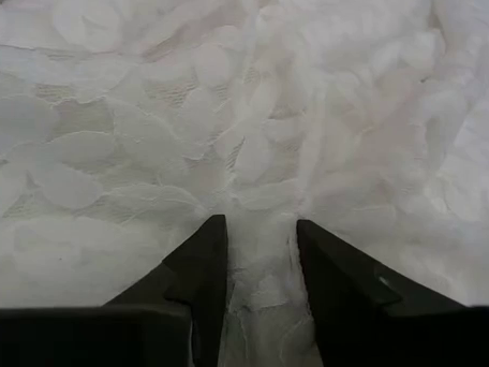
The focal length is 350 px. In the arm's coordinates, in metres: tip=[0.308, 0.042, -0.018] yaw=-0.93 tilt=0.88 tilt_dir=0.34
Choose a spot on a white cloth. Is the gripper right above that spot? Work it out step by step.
White cloth: pixel (264, 233)
Spot straight below the gripper: (260, 237)
Error right in the image ≈ -0.001 m
Error up in the image ≈ -0.001 m
Image right, in the arm's axes = (cos(yaw), sin(yaw)) = (cos(-0.93), sin(-0.93)) = (0.598, -0.802)
Image up, in the arm's axes = (-sin(yaw), cos(yaw)) = (0.802, 0.598)
Move = error right × image right + error up × image up = -0.001 × (0.598, -0.802) + (-0.001) × (0.802, 0.598) = (-0.001, 0.000) m
Target = tip + move = (0.308, 0.042) + (-0.001, 0.000) = (0.307, 0.042) m
Distance to move = √((-0.001)² + 0.000²) = 0.001 m
Lined up (within 0.02 m)? 0.001 < 0.02, so yes
